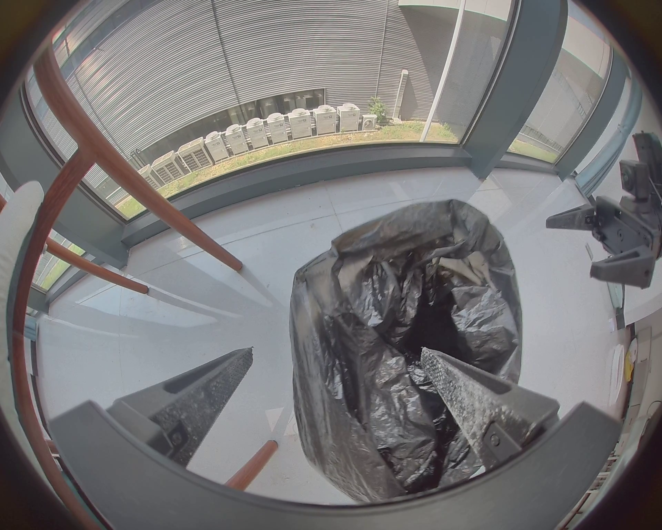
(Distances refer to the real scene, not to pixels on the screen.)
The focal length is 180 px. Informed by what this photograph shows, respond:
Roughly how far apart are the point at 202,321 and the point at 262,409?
24.7cm

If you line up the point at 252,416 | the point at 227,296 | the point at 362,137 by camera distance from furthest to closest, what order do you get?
1. the point at 362,137
2. the point at 227,296
3. the point at 252,416

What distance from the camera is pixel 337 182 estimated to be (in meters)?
0.538

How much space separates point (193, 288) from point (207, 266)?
0.070 meters

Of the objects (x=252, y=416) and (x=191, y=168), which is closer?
(x=252, y=416)

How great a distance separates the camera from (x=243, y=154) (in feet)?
1.505

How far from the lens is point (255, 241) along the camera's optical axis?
0.454 m

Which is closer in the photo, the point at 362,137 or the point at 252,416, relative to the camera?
the point at 252,416

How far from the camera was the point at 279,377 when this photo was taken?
12.95 inches

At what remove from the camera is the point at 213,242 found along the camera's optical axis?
0.308 meters

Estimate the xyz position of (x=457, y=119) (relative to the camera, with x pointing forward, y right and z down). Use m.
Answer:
(0.481, 0.493, -0.564)

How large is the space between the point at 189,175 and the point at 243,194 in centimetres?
21.0

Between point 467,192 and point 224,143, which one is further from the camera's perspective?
point 467,192

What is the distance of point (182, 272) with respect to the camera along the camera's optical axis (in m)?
0.419

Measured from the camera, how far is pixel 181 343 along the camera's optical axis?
0.346m

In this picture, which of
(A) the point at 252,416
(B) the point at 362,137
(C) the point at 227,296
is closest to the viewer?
(A) the point at 252,416

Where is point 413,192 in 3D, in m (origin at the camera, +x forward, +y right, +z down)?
(0.527, 0.271, -0.237)

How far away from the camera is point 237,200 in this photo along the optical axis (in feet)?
1.625

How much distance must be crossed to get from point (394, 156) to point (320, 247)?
1.344ft

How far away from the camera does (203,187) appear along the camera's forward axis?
0.472 metres

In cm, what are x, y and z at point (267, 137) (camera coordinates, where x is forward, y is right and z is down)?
(44.1, -18.7, -37.3)

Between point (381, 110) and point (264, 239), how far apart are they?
0.534 metres

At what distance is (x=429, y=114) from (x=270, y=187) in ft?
1.999
